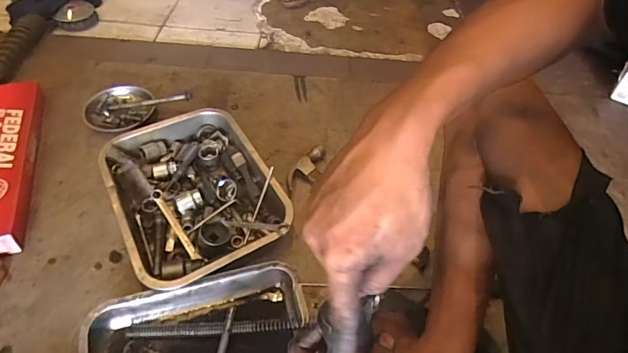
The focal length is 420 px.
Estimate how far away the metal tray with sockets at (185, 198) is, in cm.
77.3
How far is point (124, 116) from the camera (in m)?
0.92
